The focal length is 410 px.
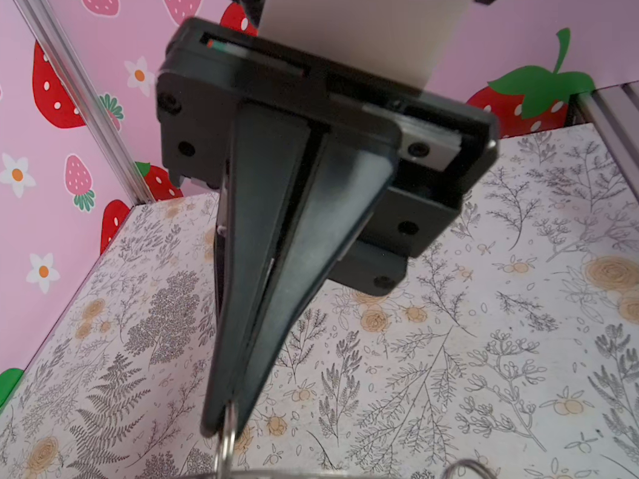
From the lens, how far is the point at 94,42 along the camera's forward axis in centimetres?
63.7

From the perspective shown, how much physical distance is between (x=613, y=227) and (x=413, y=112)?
1.369 feet

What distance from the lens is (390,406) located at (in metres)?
0.373

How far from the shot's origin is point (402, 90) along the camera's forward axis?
132 millimetres

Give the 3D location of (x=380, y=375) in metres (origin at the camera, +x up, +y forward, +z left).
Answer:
(-0.119, 0.396, -0.052)

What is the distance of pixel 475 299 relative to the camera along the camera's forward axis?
1.444ft

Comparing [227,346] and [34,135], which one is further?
[34,135]

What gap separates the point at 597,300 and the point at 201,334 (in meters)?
0.383

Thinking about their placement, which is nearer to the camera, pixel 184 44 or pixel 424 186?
pixel 184 44

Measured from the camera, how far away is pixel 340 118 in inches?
4.68

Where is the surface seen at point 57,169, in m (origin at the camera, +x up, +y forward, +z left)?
(0.116, 0.623, 0.451)

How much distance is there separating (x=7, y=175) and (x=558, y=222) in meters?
0.712

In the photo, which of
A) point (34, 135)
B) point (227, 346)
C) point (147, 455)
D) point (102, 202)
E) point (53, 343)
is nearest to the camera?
point (227, 346)

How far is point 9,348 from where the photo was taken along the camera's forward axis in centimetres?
50.0

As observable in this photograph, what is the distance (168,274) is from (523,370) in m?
0.441

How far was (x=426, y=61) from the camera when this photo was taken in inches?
4.98

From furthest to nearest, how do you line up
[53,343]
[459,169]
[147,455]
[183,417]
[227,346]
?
[53,343], [183,417], [147,455], [459,169], [227,346]

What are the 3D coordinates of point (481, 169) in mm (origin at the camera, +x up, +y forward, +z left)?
(19, 140, -46)

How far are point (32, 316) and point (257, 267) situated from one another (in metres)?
0.627

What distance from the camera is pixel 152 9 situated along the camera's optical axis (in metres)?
0.603

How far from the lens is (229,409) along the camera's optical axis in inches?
3.67

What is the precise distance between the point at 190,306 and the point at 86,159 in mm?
389

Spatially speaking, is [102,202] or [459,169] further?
[102,202]
